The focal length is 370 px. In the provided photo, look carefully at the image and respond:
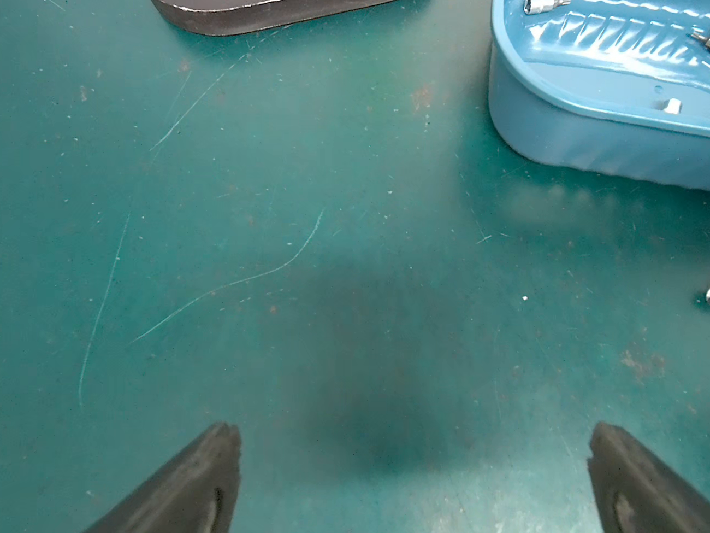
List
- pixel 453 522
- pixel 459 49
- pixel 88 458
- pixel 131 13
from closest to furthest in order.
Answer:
pixel 453 522, pixel 88 458, pixel 459 49, pixel 131 13

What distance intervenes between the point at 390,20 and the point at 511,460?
0.259 m

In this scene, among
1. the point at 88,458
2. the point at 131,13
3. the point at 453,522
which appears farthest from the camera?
the point at 131,13

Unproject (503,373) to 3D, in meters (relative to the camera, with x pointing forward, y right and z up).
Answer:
(0.171, 0.073, -0.048)

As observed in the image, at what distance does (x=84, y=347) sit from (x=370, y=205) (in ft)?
0.499

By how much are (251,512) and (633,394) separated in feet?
0.587

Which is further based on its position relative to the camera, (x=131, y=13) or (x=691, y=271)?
(x=131, y=13)

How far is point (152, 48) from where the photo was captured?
26.1cm

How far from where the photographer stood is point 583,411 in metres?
0.161

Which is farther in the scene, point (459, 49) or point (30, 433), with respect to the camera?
point (459, 49)

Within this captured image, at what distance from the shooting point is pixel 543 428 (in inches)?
6.37

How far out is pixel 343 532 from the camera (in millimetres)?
164

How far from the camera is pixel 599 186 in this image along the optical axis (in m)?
0.190

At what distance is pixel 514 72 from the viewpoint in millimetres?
148

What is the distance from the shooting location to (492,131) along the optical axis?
209 millimetres

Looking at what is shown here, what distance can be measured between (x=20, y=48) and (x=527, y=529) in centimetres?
39.5

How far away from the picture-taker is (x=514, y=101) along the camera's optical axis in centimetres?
16.6

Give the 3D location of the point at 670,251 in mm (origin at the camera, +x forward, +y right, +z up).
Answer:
(174, 172, 7)

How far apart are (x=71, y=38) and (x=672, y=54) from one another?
1.314ft

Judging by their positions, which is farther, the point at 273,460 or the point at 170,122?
the point at 170,122

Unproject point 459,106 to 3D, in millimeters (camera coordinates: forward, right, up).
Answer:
(217, 66, 94)

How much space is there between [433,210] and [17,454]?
216mm

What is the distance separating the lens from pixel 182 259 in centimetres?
21.2
